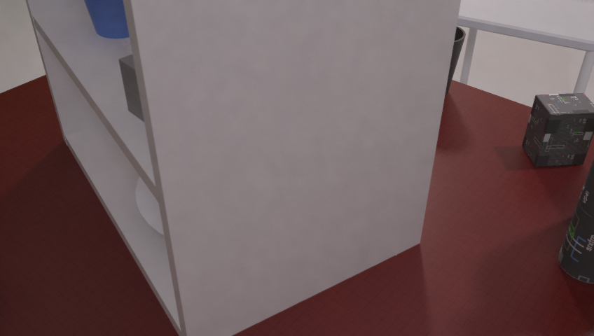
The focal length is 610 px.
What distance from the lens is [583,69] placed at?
5.258 ft

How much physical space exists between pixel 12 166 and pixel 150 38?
19.10 inches

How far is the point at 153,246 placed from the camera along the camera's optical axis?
626mm

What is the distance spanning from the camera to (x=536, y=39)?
1612 millimetres

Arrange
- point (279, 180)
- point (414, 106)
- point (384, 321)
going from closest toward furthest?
1. point (279, 180)
2. point (414, 106)
3. point (384, 321)

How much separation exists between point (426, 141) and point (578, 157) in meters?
0.302

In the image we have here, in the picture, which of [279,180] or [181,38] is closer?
[181,38]

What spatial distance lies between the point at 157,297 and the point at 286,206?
17.6cm

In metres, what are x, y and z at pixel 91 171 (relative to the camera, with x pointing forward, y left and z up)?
(0.728, 0.245, -0.004)

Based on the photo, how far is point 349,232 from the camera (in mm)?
573

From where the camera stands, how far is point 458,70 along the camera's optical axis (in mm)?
2399

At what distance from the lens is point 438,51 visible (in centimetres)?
50.9

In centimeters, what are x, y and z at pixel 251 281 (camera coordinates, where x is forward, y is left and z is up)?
(53.1, 3.9, -9.8)

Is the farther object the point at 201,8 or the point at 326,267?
the point at 326,267

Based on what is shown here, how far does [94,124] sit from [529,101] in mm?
1797

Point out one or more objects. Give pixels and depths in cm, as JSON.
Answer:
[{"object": "box", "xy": [560, 129], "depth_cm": 73.1}]

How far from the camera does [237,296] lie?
0.531m

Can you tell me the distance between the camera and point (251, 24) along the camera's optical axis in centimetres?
39.5
